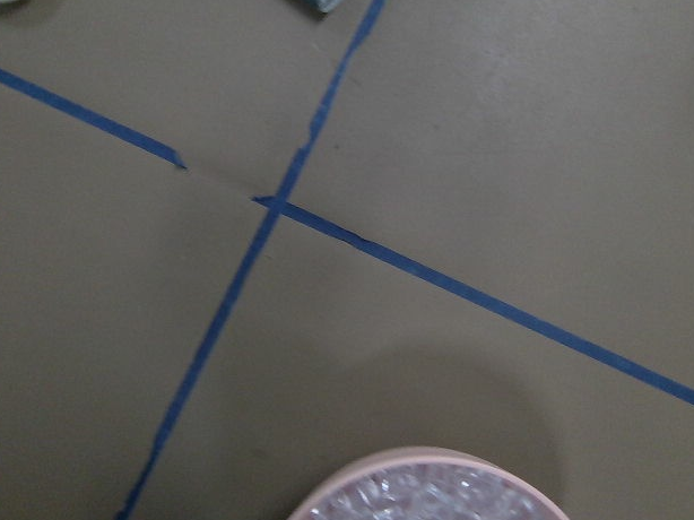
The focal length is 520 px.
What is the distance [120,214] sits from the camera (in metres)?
0.39

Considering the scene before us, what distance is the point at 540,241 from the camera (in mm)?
391

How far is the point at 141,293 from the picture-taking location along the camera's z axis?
388 mm

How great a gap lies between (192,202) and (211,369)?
124 millimetres

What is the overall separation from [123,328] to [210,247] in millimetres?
88

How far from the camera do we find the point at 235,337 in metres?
0.39

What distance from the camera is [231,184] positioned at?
0.39 meters

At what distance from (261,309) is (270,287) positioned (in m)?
0.02

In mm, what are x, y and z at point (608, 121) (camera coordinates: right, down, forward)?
(196, -104, 391)

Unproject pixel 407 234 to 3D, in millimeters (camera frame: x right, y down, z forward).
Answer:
(45, -19, 390)

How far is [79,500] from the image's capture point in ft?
1.27

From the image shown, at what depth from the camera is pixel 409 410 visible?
389mm

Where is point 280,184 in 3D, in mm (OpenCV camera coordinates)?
(-49, -56, 388)

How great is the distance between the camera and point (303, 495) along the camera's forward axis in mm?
386

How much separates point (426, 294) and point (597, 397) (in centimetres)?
14.9

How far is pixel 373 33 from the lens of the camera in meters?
0.39

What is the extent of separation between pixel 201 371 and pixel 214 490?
3.44 inches

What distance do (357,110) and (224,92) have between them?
100 millimetres
